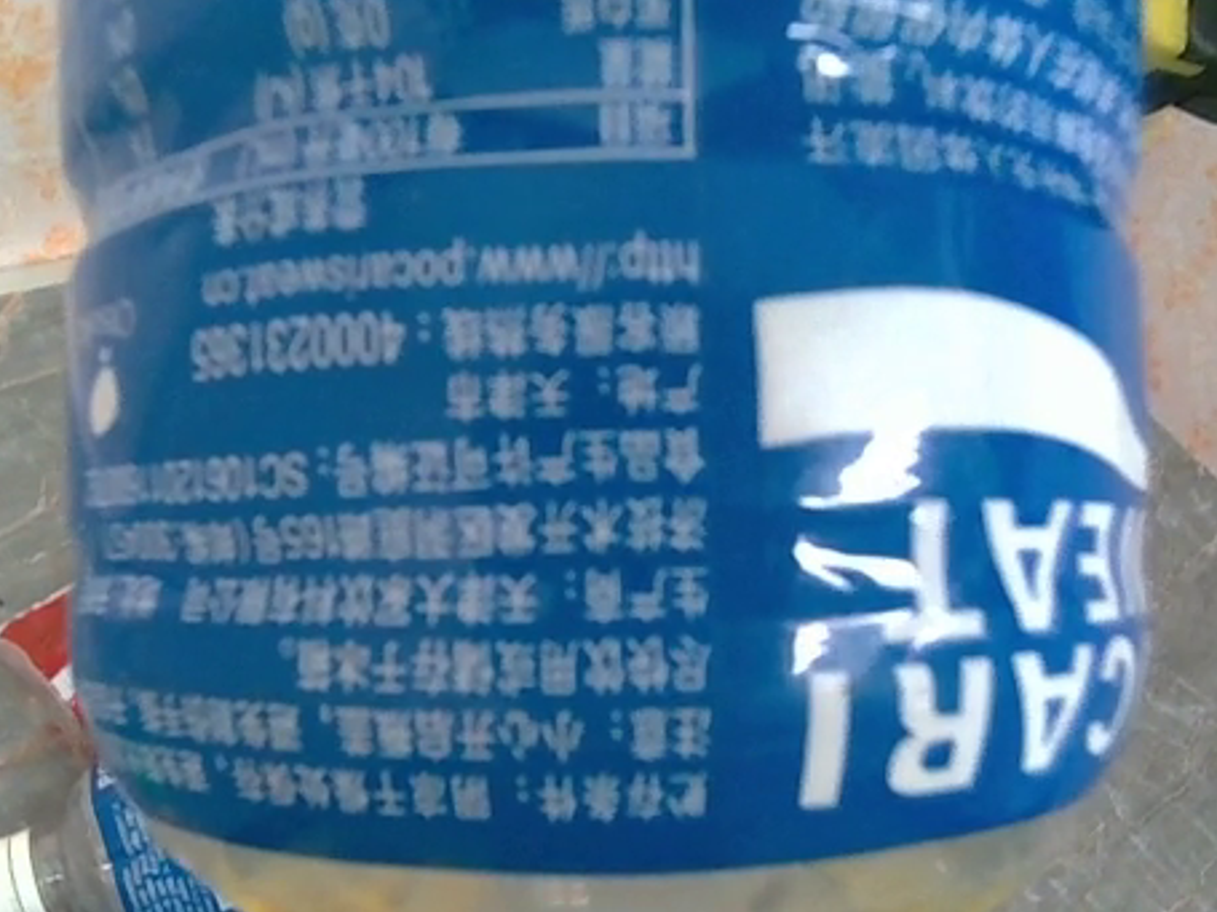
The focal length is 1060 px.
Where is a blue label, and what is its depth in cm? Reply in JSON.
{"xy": [608, 405], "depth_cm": 5.4}
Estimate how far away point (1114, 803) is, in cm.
45.2
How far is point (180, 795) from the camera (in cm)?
6.4
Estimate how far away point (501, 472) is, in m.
0.054
